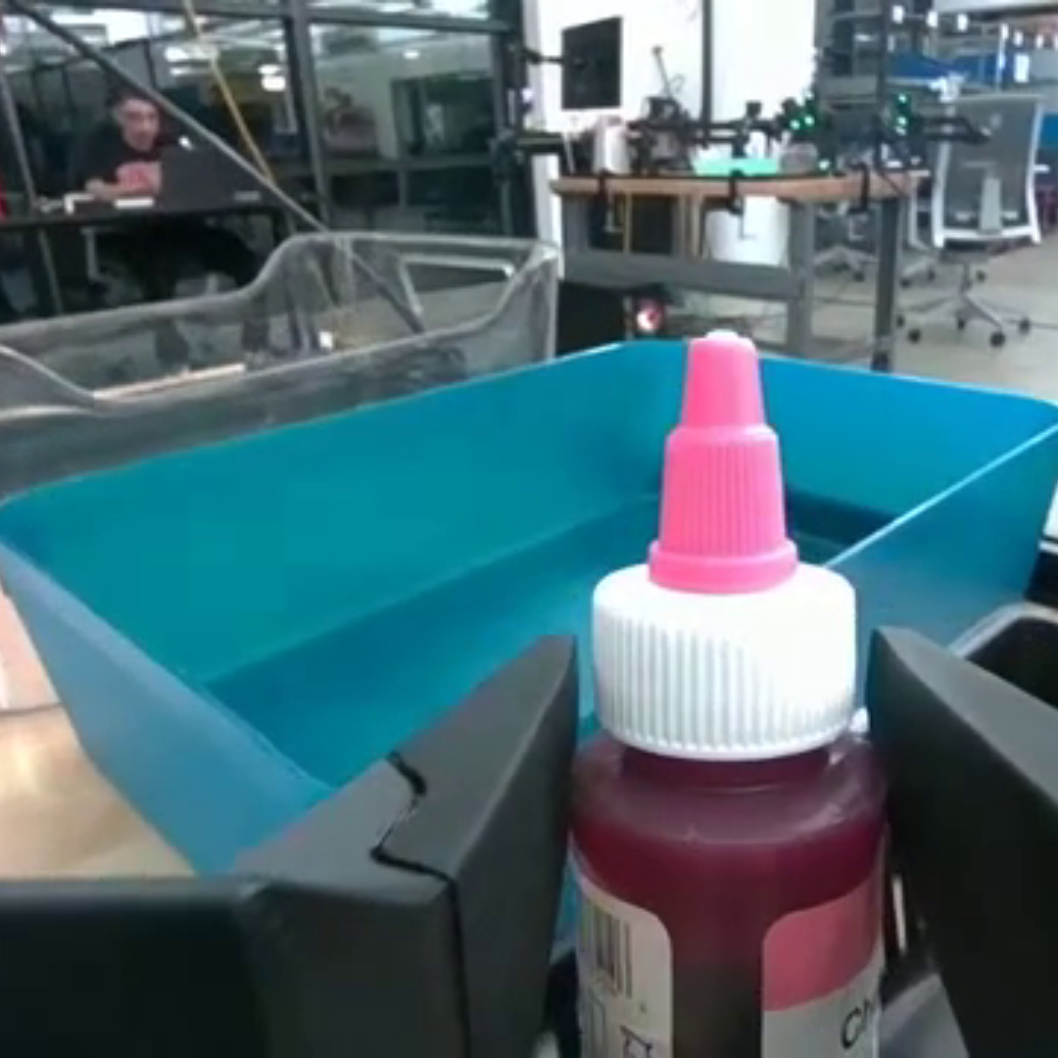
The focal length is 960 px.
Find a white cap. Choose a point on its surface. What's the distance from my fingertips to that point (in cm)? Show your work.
Where the fingertips would meet: at (748, 684), depth ≈ 10.9 cm
White cap: at (727, 665), depth ≈ 8.9 cm
Ahead = object depth - fingertip depth = 8.9 - 10.9 = -2.0 cm
Right of the fingertips ≈ -0.4 cm
Down from the fingertips ≈ -0.5 cm
Distance = sqrt(ahead^2 + right^2 + down^2) = sqrt((-2.0)^2 + (-0.4)^2 + (-0.5)^2) = 2.1 cm
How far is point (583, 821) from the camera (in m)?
0.094
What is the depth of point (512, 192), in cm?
492.0
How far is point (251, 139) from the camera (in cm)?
447.2
